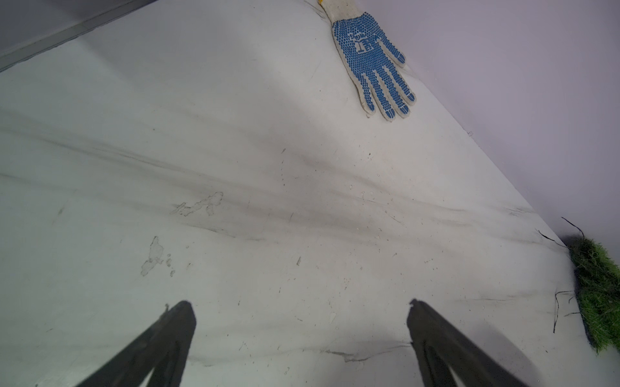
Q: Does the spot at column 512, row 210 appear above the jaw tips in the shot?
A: yes
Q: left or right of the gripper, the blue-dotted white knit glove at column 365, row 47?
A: right
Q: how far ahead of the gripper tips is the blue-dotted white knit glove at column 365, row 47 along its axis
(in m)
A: 0.359 m
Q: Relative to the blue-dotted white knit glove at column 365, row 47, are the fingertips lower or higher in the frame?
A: lower
